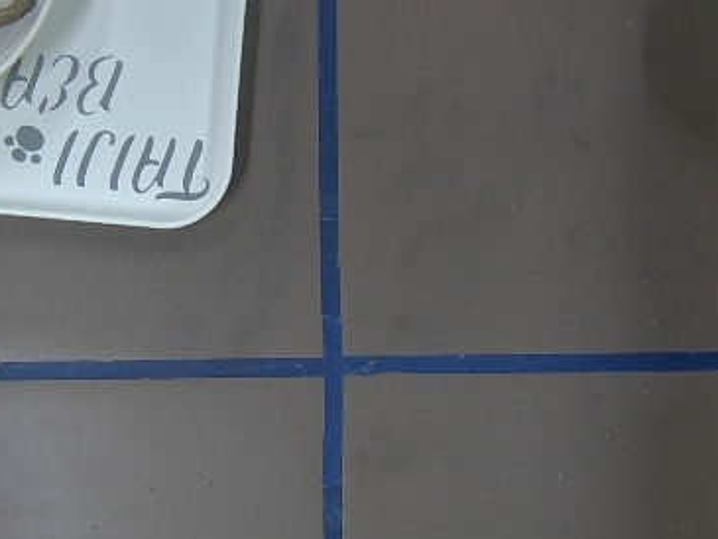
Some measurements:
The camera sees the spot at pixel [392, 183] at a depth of 479 millimetres.
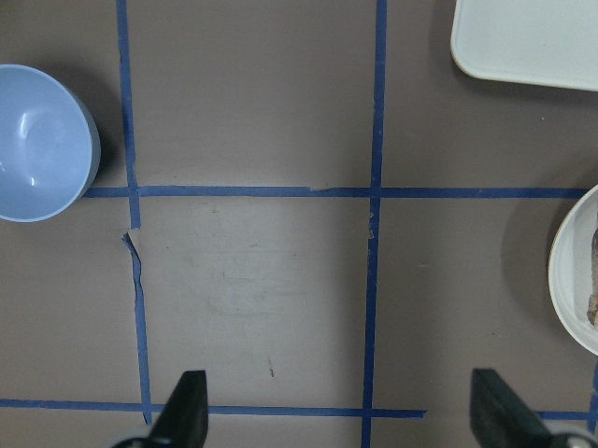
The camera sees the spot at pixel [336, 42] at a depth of 401 millimetres.
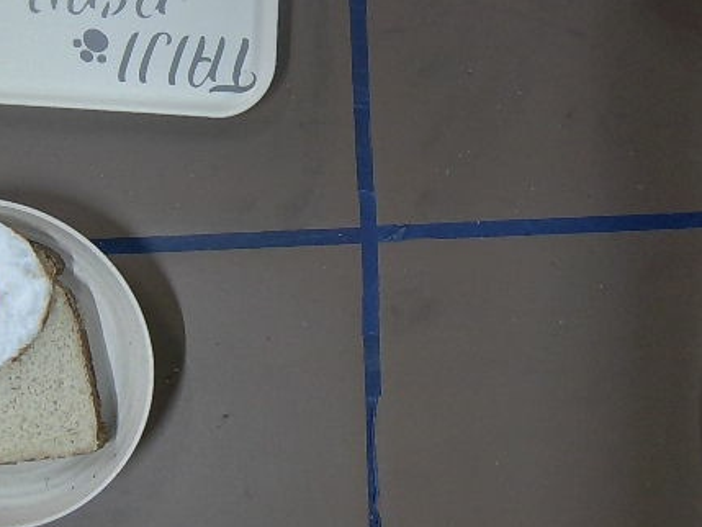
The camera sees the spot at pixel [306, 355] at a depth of 470 millimetres.
